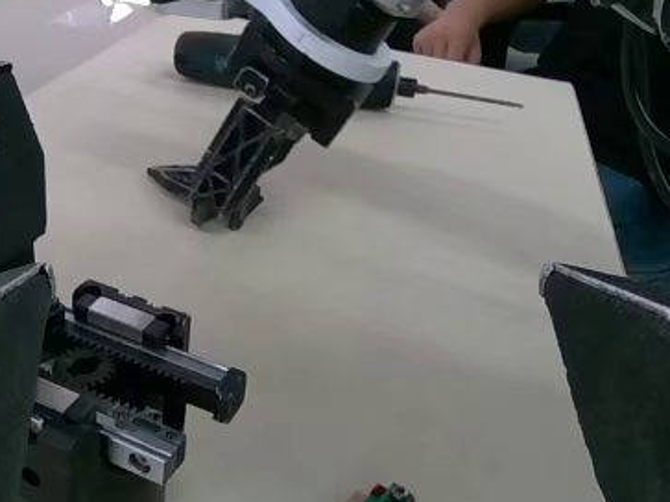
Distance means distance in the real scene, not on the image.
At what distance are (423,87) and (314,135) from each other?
25.4 cm

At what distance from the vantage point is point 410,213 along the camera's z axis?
0.425 meters

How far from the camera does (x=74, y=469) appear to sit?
0.550 ft

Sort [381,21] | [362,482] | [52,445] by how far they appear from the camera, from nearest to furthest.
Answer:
[52,445] < [362,482] < [381,21]

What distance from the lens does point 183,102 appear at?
1.716ft

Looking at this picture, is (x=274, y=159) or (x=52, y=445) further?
(x=274, y=159)

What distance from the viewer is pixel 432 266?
377mm

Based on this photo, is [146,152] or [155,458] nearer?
[155,458]

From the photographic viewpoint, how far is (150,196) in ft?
1.296

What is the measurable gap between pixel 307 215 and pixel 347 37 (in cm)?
10.7

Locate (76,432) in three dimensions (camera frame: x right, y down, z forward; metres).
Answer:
(-0.060, 0.043, 0.165)

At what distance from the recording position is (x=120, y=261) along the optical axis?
337 millimetres

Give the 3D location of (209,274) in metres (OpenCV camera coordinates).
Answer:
(-0.059, 0.011, 0.340)

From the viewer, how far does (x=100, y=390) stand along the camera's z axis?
18.9 cm

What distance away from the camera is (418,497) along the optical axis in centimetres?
24.9

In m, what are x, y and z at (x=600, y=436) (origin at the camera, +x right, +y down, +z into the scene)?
(0.032, 0.022, 0.092)

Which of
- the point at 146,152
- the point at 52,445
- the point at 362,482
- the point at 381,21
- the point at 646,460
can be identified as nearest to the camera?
the point at 646,460

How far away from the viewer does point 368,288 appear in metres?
0.351

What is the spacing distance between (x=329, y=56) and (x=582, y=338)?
0.254 metres

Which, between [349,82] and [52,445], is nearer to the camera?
[52,445]

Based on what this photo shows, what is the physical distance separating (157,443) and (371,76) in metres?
0.220

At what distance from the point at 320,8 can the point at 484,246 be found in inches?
6.24

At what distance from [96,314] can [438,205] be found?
273mm
